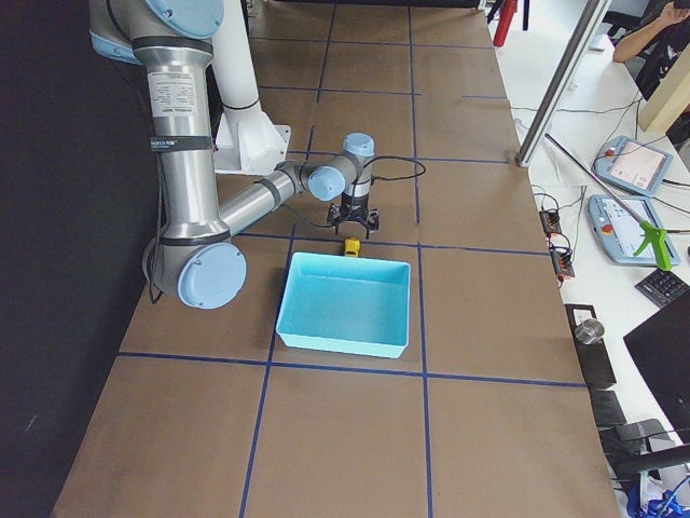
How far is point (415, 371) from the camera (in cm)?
101.0
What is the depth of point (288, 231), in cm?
126.9
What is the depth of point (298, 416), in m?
0.953
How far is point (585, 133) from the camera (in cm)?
171.4
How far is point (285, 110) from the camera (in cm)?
163.2
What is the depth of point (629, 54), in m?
1.983
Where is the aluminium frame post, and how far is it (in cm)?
(590, 18), 102.1 cm
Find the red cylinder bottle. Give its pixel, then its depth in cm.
(507, 16), 201.8 cm
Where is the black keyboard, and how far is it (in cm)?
(659, 286), 126.2 cm
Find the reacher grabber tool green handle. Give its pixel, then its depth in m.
(649, 230), 1.253 m
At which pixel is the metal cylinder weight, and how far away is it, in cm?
(591, 330), 109.5 cm
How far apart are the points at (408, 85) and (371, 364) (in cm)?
125.3
